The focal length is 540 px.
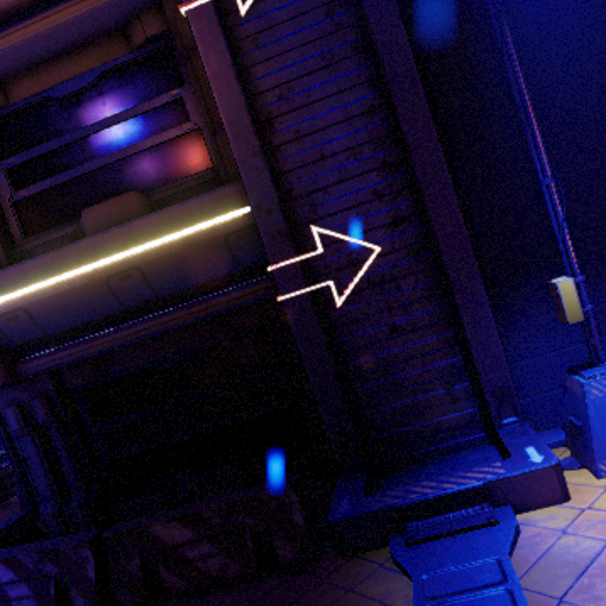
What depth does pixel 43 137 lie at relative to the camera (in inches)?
368

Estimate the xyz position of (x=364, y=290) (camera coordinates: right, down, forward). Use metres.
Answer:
(0.83, -0.15, 7.20)

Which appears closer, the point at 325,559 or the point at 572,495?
the point at 572,495

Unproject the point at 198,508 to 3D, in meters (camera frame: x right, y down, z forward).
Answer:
(-1.21, 2.41, 6.23)

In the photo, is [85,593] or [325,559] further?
[85,593]

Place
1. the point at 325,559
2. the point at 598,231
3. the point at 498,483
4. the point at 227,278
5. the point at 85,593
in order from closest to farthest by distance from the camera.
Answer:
the point at 498,483, the point at 325,559, the point at 85,593, the point at 598,231, the point at 227,278

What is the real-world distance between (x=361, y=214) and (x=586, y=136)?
9.74ft

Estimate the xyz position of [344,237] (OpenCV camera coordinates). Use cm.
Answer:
(54, -82, 697)

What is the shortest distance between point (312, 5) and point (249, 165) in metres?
2.14

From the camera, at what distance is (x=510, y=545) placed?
476 cm

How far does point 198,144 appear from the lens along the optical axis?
8.92 m

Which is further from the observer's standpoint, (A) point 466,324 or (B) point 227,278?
(B) point 227,278

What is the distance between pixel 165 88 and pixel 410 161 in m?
4.42

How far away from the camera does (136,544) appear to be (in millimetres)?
6356

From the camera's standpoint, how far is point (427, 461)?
23.5ft

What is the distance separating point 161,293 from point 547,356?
5514 millimetres

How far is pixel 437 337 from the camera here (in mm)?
7073

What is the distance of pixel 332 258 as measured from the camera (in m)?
7.24

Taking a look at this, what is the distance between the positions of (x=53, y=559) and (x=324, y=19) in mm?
7570

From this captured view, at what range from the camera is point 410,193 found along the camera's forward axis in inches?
277

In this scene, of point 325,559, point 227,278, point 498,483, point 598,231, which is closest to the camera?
point 498,483

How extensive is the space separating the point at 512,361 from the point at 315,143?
389 centimetres

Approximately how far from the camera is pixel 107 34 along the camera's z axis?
8881 mm
